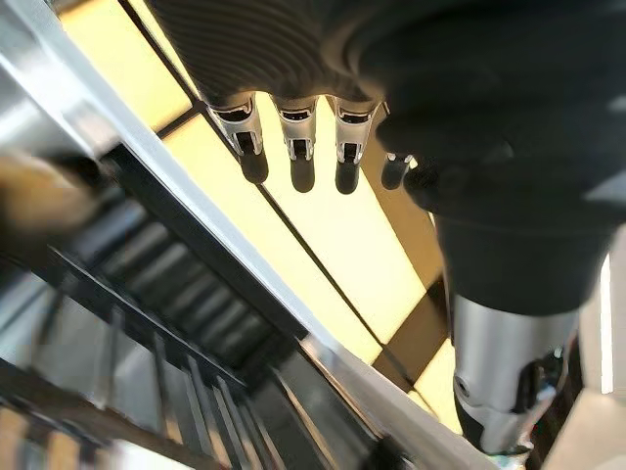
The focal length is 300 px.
For this image, determine the depth of pixel (526, 206). Roughly is fine. Answer: approximately 6 cm
What's the depth to pixel (604, 167)? Roughly is fine. Answer: approximately 5 cm
What's the camera's distance to pixel (291, 81)? Roughly is fine. Answer: approximately 8 cm
In this picture, how far from the camera is pixel (509, 226)? Roughly is fine. Answer: approximately 6 cm
Give the depth of pixel (446, 71) relative to the camera. Roughly is fine. Answer: approximately 5 cm
camera distance: pixel (533, 180) less than pixel (464, 331)? Answer yes or no. Answer: yes
